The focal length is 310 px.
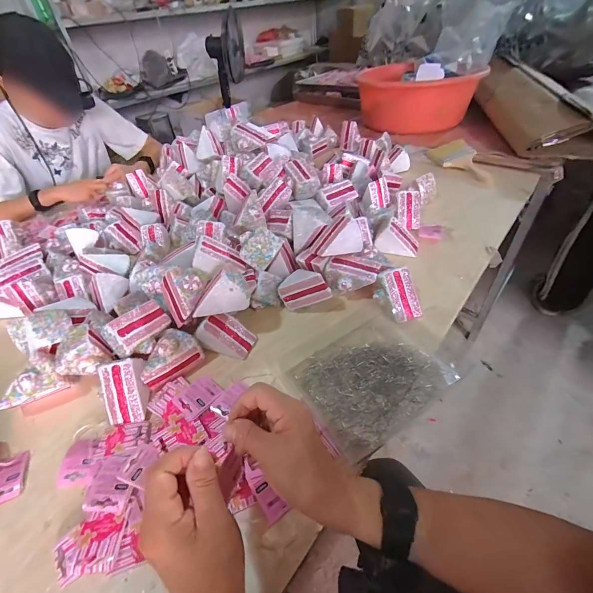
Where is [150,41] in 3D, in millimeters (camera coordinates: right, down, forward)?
(-1002, -1749, 2107)

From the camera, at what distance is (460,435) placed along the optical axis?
107.9 centimetres

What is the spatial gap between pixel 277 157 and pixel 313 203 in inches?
5.43

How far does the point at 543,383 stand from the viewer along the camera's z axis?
1339 millimetres

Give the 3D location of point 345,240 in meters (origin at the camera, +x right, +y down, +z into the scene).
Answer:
(0.084, -0.096, 0.523)

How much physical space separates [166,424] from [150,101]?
2.712m

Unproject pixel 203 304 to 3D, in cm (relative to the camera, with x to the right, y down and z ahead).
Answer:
(-13.8, 1.2, 45.7)

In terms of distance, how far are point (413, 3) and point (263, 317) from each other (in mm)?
1645

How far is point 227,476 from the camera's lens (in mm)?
292

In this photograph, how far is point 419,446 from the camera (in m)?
1.054

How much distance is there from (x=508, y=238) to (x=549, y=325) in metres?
0.726

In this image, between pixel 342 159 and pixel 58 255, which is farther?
pixel 342 159

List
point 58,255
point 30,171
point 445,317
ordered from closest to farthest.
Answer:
point 445,317 → point 58,255 → point 30,171

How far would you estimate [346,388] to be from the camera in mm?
437

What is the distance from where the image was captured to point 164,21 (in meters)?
2.082

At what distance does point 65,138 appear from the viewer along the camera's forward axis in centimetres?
98.7

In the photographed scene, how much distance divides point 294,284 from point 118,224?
478 millimetres

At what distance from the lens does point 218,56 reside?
1.880 meters

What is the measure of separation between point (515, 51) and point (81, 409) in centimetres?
180.0

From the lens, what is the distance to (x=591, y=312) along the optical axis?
132.3 cm

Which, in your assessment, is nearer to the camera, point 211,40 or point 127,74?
point 211,40

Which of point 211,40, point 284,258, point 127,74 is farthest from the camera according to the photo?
point 127,74

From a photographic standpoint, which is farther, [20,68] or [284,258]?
[20,68]
